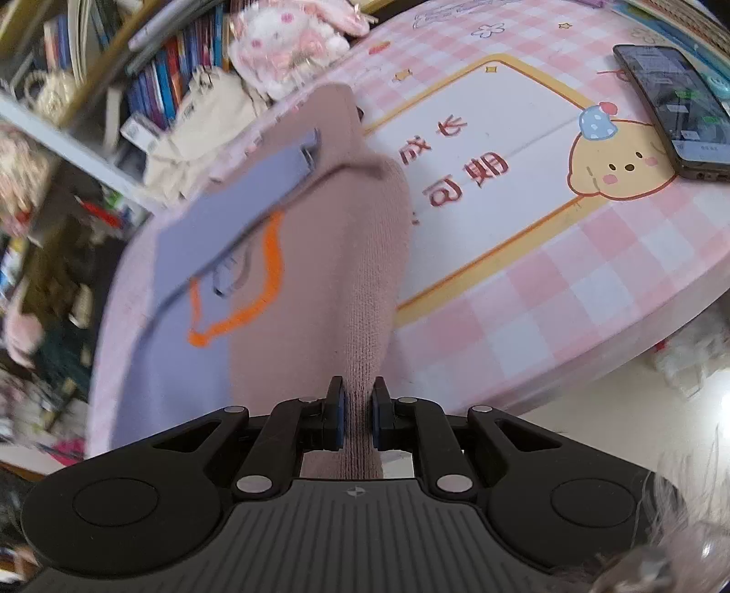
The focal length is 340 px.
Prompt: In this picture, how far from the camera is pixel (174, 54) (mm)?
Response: 459 mm.

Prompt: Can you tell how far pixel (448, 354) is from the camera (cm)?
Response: 17.3 cm.

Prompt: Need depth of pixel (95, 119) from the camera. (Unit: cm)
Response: 53.7 cm.

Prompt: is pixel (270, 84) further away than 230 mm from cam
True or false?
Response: True.

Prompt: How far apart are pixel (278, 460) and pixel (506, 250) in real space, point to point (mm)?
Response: 163 mm.

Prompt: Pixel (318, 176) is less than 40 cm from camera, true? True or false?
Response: True.

